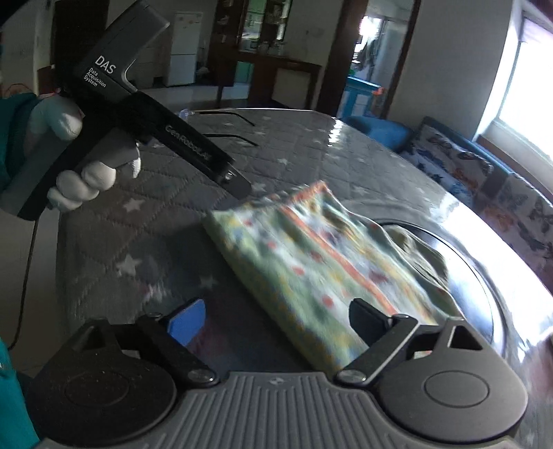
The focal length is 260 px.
The distance between the camera and the spot at pixel <248, 149> comes out to 419 millimetres.
Looking through the camera, the spot at pixel <258, 24> is about 3419 millimetres away.
Depth-wise, the spot at pixel <399, 82> exceeds the spot at pixel <71, 137> by 1587 millimetres.
Depth comparison of the spot at pixel <424, 159> and the spot at pixel <433, 433>: the farther is the spot at pixel <424, 159>.
The distance between the lens and the spot at pixel <351, 244> is 254 millimetres.
A straight line from the spot at pixel <258, 24> to the spot at pixel <433, 433> would be 5183 millimetres long.
The vector from the spot at pixel <424, 159> to the spot at pixel <248, 149> has a length of 1523 millimetres.
